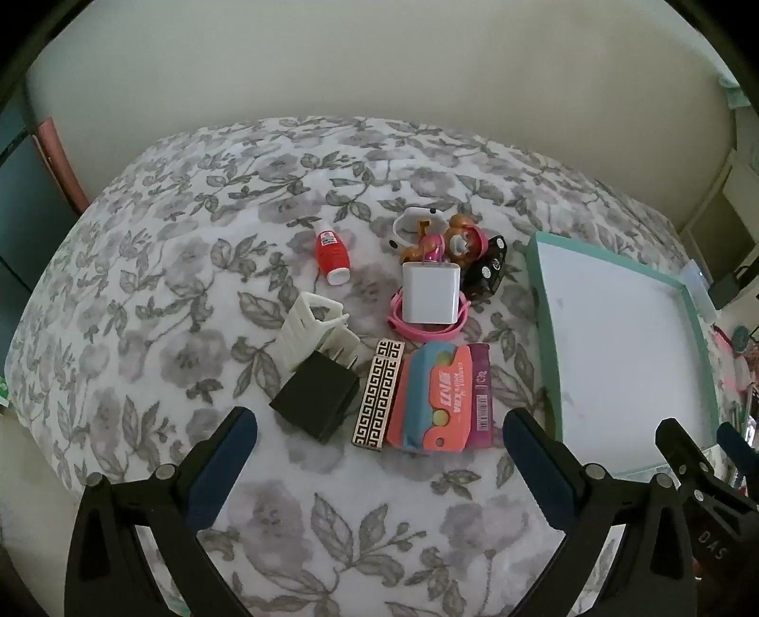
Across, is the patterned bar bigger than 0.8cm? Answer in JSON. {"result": true}
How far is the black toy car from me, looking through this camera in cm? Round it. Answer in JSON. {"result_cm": 22}
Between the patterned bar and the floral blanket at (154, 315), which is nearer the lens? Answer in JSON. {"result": "patterned bar"}
